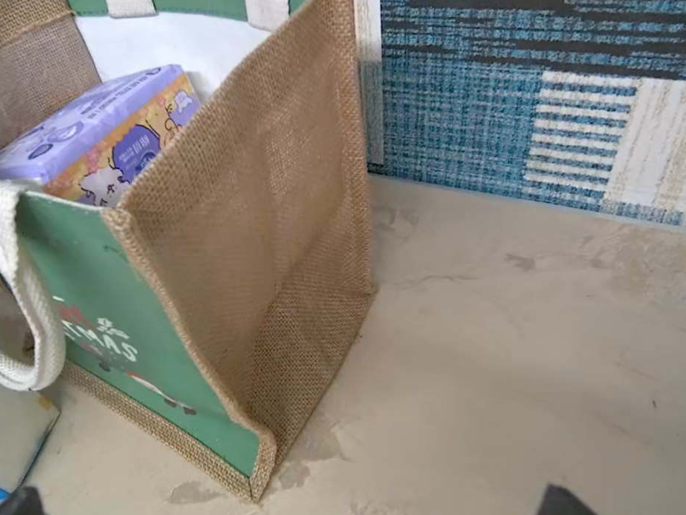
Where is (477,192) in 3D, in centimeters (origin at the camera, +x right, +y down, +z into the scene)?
(13.6, -6.4, 53.1)

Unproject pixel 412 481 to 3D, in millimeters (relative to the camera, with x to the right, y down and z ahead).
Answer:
(42, 130, 323)

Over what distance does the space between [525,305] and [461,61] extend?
20.5 centimetres

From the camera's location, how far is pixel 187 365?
0.257 metres

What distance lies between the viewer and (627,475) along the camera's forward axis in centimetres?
31.9

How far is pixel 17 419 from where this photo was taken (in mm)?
323

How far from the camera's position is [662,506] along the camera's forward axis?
0.307 meters

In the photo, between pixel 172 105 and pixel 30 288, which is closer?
pixel 30 288

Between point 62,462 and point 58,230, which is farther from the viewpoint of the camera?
point 62,462

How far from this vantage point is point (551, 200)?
506 millimetres

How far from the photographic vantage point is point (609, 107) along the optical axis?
0.432 metres

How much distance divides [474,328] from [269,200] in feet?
0.689

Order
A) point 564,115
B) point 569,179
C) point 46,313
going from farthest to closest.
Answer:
1. point 569,179
2. point 564,115
3. point 46,313

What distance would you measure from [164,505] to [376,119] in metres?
0.380

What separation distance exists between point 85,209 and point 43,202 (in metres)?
0.022

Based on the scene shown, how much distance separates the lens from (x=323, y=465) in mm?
333

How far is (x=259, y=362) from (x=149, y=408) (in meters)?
0.104

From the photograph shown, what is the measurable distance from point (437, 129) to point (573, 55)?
13.0cm

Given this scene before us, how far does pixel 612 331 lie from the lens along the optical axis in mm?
383

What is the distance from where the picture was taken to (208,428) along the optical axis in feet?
1.126

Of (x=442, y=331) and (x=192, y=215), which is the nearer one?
(x=192, y=215)

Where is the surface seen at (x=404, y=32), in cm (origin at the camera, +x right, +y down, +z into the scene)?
(5.3, -19.0, 45.3)

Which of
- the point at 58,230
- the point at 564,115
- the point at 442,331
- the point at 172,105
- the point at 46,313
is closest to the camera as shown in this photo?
the point at 58,230
